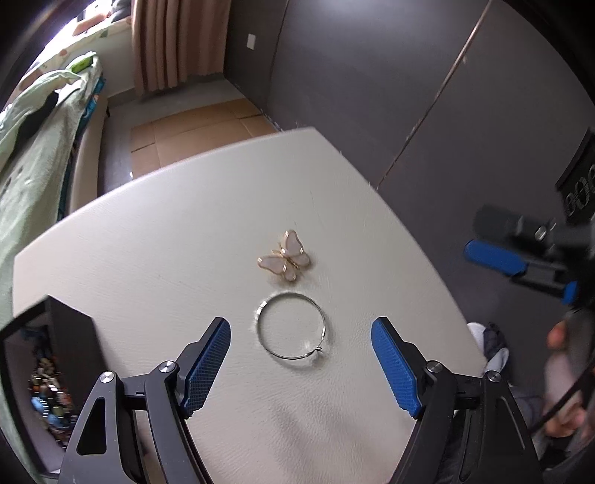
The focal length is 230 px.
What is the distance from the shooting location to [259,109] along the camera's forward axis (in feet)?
3.27

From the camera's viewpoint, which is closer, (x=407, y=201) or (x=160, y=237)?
(x=160, y=237)

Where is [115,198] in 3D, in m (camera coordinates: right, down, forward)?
(-0.183, -0.060, 0.168)

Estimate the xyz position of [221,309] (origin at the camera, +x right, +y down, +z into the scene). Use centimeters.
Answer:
(-5.5, 3.5, 15.3)

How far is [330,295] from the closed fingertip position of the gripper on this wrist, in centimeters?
5.0

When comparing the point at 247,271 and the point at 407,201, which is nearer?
the point at 247,271

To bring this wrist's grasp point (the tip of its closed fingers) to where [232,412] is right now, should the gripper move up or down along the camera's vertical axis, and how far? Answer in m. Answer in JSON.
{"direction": "down", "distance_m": 0.067}

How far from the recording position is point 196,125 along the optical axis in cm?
86.7

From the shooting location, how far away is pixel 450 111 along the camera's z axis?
33.9 cm

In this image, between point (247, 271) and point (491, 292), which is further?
point (491, 292)

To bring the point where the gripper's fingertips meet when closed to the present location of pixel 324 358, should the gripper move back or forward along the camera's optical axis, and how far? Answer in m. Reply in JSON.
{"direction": "forward", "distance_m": 0.021}

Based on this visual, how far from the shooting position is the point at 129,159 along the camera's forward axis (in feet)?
2.34

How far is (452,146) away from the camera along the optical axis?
0.38m

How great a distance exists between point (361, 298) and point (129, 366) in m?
0.19

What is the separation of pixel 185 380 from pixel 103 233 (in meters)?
0.18

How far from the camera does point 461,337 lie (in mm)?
174

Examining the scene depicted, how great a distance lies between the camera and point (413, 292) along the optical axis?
18.8cm

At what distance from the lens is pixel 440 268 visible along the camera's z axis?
0.54m

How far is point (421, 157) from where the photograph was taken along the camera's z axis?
465mm

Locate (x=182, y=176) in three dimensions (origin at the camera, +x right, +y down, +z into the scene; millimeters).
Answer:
(-115, -81, 194)

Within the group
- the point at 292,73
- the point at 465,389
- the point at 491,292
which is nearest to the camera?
the point at 465,389

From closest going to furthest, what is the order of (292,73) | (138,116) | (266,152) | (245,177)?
(245,177)
(266,152)
(292,73)
(138,116)

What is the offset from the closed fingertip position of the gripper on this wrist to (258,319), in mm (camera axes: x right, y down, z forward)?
(-28, 8, 24)

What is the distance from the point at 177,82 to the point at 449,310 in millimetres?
1627

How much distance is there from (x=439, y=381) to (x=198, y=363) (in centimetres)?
8.7

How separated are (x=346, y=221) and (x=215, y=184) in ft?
0.42

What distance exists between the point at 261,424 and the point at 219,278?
109 millimetres
